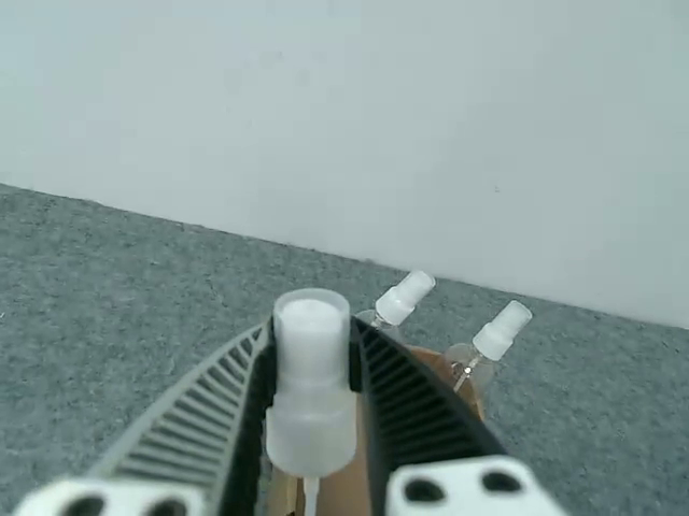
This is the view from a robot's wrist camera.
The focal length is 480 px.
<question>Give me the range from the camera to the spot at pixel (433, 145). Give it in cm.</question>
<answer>I'd estimate 48.0 cm.</answer>
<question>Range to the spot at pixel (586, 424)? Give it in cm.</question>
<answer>Close to 43.1 cm.</answer>
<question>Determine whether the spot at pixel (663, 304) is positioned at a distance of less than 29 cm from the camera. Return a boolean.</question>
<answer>False</answer>
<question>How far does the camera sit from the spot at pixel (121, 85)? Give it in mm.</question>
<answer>I'd say 426 mm.</answer>
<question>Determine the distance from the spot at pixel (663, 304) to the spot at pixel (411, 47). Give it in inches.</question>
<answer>Straight line: 19.1 in.</answer>
